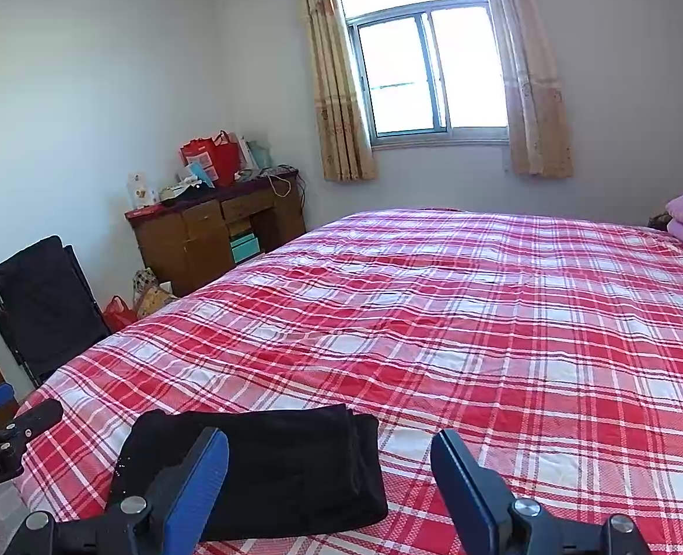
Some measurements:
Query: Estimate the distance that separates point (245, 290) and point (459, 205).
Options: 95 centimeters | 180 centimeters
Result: 180 centimeters
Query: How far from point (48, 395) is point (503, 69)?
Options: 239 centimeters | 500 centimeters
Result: 239 centimeters
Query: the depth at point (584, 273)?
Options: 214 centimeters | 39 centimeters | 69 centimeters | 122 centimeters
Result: 69 centimeters
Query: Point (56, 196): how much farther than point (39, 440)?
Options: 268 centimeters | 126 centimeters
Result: 126 centimeters
